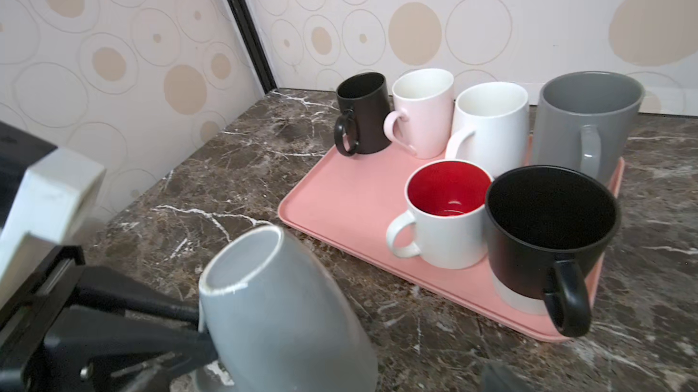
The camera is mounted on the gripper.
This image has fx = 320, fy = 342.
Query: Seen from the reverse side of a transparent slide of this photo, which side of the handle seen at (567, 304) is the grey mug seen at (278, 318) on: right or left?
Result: Right
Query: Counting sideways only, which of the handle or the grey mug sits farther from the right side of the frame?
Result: The grey mug
